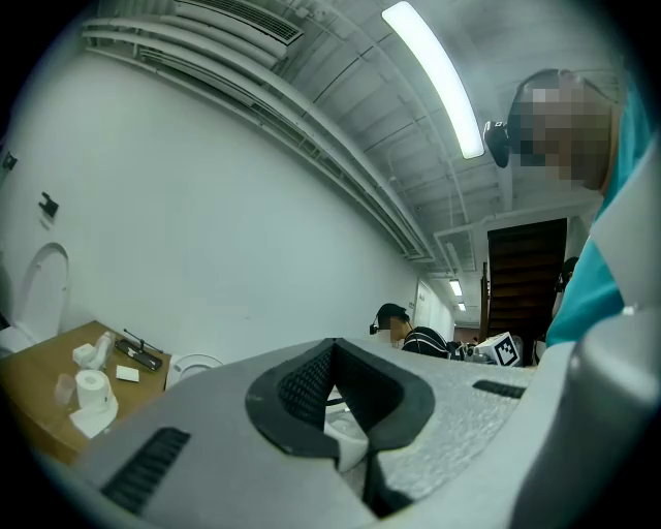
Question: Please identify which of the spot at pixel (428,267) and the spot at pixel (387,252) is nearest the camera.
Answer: The spot at pixel (387,252), by the look of it.

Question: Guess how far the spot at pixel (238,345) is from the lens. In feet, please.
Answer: Close to 3.0 feet.

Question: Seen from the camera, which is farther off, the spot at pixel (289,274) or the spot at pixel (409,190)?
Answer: Looks like the spot at pixel (409,190).

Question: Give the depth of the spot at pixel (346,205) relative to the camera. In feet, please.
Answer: The camera is 6.1 feet from the spot at pixel (346,205).

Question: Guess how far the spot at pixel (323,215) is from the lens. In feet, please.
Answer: That's 5.2 feet.

